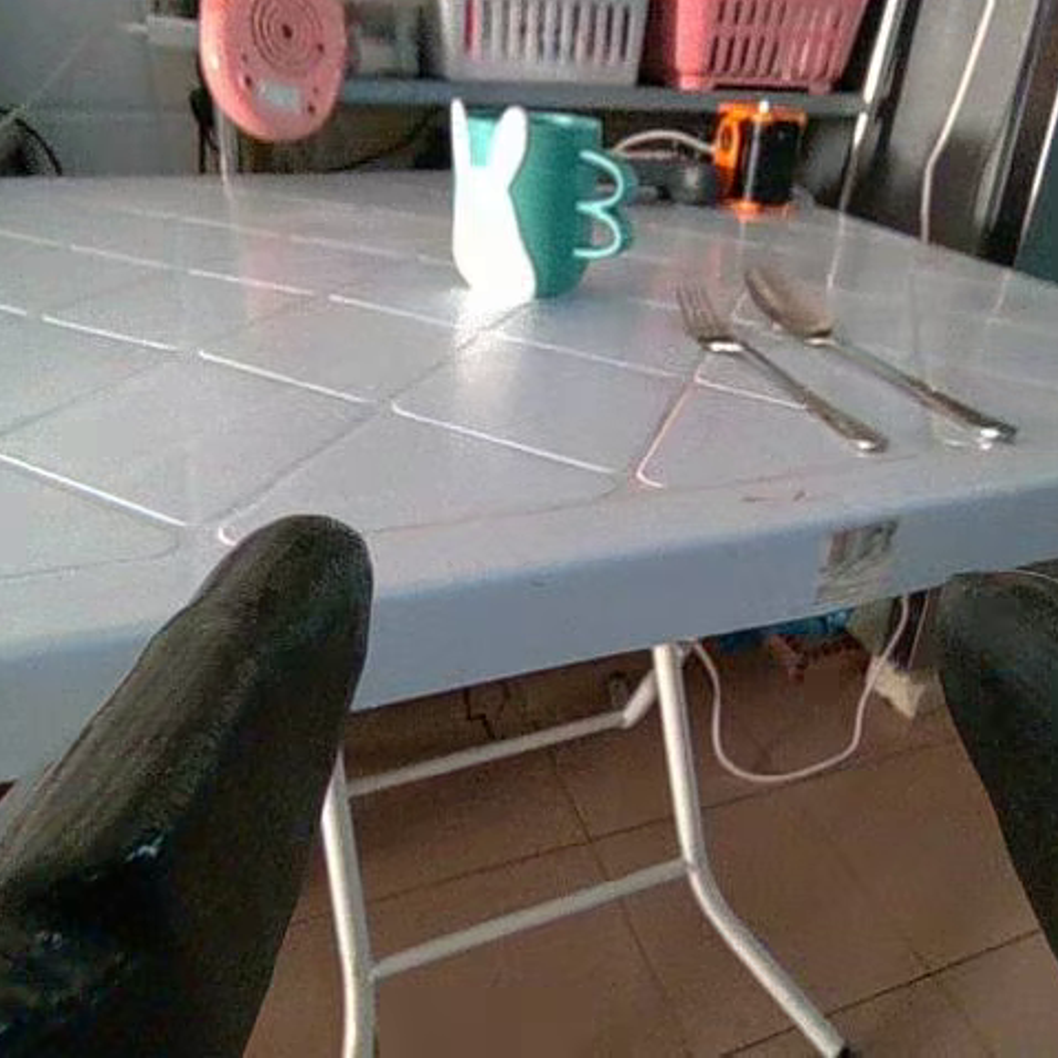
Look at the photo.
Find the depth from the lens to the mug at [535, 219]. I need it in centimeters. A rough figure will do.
Looks like 48 centimeters.
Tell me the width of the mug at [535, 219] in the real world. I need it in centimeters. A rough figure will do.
That'd be about 9 centimeters.
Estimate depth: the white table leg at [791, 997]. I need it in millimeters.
Somewhere near 864 millimeters.
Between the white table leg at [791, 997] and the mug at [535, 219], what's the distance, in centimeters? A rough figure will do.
That's roughly 77 centimeters.
